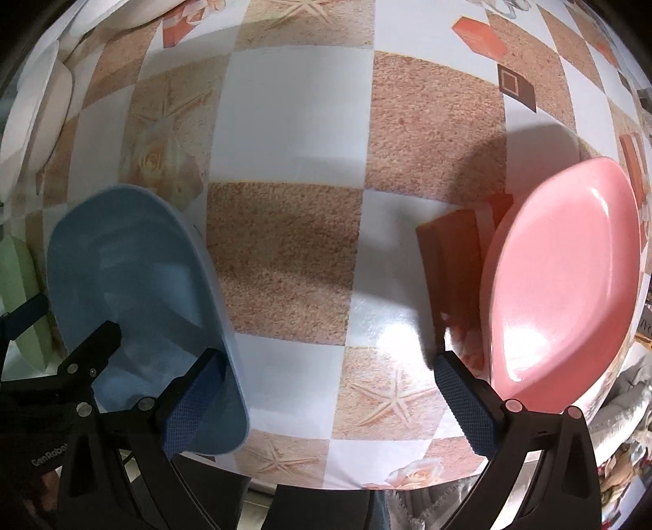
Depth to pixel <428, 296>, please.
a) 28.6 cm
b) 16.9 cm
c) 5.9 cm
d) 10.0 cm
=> d
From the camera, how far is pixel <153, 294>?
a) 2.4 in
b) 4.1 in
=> b
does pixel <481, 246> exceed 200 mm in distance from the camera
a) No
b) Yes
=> a
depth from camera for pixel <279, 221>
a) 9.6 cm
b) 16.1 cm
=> a
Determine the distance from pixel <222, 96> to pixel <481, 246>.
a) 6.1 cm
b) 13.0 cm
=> b
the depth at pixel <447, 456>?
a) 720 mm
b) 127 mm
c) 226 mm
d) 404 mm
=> b
